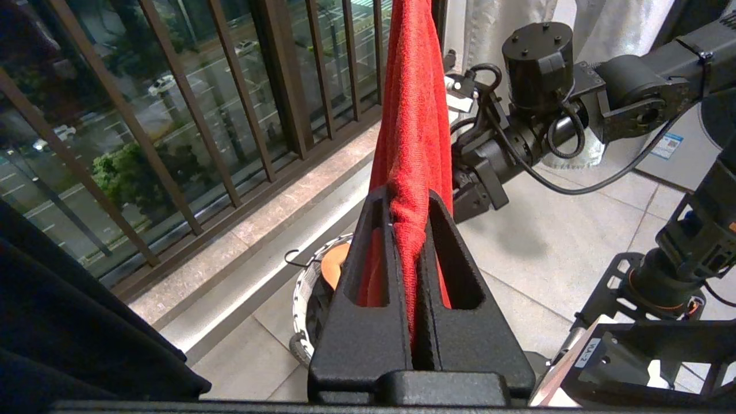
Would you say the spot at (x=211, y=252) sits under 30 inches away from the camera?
no
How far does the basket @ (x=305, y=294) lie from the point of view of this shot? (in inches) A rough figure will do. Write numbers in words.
thirty-five inches
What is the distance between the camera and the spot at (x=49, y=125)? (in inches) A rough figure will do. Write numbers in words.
twenty-eight inches
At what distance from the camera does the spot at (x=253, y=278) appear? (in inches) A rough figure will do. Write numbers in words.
forty-four inches
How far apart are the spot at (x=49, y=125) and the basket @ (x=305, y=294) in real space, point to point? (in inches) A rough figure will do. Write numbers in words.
twenty-four inches
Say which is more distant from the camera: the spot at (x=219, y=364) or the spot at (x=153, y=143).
the spot at (x=219, y=364)
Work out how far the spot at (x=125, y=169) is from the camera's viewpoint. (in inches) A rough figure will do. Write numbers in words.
thirty-three inches
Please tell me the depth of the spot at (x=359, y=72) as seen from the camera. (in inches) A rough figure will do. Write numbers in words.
fifty inches
